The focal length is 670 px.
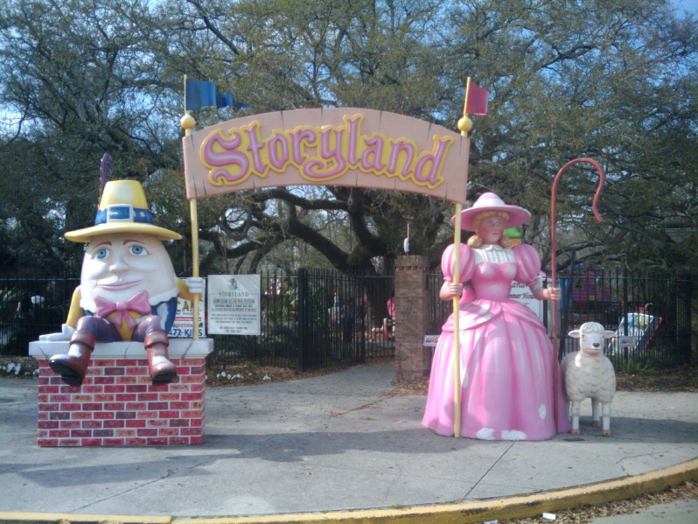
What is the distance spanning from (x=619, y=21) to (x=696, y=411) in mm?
8945

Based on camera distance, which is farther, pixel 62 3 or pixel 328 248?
pixel 328 248

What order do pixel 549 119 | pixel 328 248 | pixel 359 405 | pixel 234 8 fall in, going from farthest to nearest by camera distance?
pixel 328 248 → pixel 234 8 → pixel 549 119 → pixel 359 405

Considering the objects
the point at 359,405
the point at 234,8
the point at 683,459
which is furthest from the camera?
the point at 234,8

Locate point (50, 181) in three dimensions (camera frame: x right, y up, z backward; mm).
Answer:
(-6806, 1833, -15352)

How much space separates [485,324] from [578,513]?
8.40 ft

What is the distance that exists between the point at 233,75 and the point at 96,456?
10.0m

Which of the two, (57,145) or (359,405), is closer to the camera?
(359,405)

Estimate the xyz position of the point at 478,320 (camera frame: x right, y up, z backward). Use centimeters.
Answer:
(148, -67, -767)

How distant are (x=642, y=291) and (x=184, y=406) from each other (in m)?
9.72

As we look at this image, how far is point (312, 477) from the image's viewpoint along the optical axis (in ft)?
20.0

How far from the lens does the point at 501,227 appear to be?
320 inches

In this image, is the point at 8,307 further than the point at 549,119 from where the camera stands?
Yes

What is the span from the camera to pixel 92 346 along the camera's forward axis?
676 cm

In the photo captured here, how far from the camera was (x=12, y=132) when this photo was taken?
16.3 metres

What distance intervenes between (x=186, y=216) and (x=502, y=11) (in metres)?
8.03

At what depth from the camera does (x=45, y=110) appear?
16.0 m

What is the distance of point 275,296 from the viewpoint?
14.2 metres

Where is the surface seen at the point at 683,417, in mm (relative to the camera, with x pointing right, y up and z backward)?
(4535, -2110, -9133)

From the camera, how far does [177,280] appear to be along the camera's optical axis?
771cm

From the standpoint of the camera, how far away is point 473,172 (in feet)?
46.4

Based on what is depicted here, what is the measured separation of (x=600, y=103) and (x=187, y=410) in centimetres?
1001

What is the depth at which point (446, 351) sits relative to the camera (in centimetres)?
786
